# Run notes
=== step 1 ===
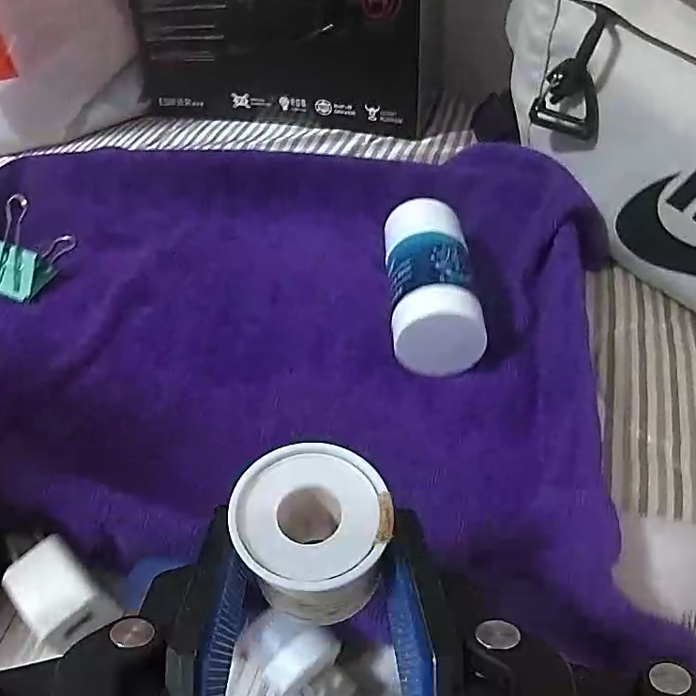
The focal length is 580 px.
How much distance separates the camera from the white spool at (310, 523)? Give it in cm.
~10.7 centimeters
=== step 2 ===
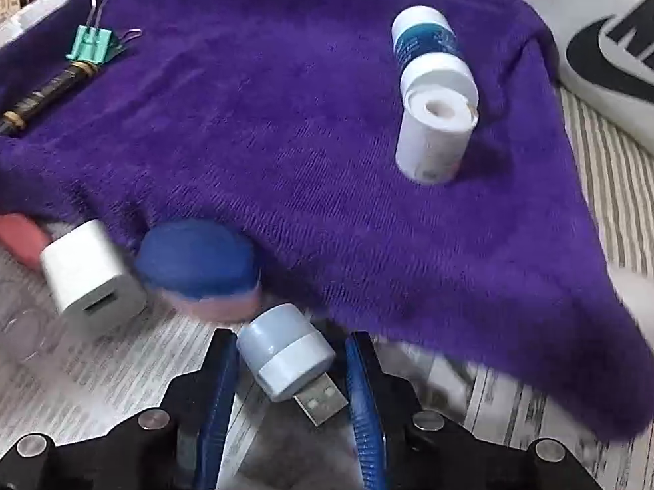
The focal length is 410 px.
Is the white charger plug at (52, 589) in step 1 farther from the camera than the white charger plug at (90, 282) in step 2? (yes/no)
yes
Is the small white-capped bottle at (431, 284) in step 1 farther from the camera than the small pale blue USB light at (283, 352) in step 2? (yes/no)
yes
